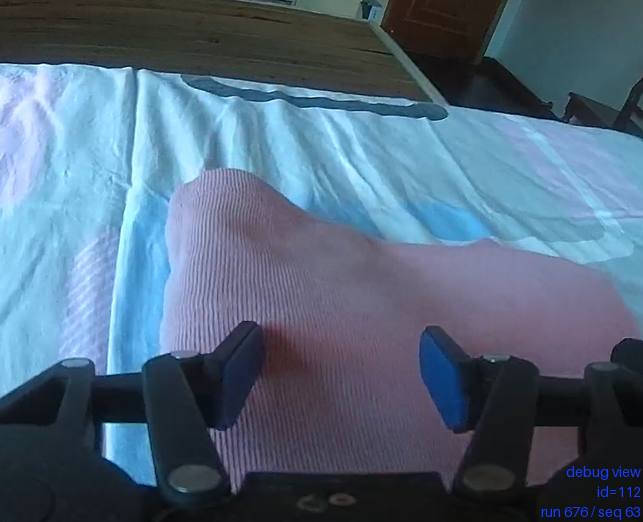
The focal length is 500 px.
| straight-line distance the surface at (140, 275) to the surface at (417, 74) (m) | 1.4 |
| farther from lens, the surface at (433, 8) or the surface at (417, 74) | surface at (433, 8) |
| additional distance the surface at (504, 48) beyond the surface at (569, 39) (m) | 0.6 |
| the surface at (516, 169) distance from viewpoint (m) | 0.4 |
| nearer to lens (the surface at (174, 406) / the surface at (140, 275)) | surface at (174, 406) |
